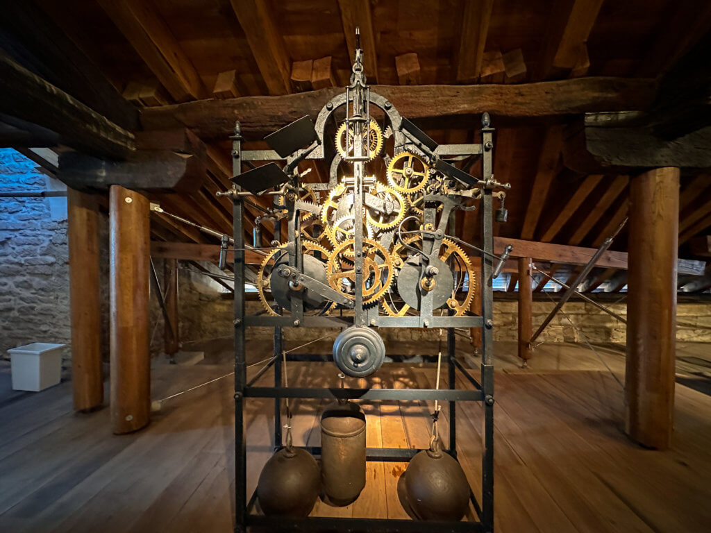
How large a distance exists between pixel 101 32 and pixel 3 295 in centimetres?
392

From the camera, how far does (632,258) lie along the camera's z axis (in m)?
2.18

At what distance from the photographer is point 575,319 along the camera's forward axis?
5586 mm

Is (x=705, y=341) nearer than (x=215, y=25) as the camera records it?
No

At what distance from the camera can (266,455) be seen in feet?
6.69

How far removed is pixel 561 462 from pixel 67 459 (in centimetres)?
322

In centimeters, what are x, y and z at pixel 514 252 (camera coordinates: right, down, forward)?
(209, -18, 396)

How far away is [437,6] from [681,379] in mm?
4489

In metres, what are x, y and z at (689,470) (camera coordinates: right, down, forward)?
(2.05, 1.26, 1.86)

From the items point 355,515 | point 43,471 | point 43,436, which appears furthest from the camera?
point 43,436

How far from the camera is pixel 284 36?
2.03 metres

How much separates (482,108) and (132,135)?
261 centimetres

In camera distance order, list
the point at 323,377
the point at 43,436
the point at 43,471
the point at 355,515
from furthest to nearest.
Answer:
the point at 323,377 > the point at 43,436 > the point at 43,471 > the point at 355,515

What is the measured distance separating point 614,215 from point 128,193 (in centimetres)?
498

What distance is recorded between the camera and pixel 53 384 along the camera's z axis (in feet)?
10.4

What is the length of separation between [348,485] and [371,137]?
1.81 metres

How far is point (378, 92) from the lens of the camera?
7.29 ft

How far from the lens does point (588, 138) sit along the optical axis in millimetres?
2125

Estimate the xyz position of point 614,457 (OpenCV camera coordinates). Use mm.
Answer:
(1713, 1262, 2002)

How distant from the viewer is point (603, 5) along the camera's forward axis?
6.09ft

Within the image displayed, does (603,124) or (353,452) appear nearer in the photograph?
(353,452)

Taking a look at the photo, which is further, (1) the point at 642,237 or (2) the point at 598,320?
(2) the point at 598,320

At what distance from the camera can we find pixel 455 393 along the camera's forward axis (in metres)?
1.41
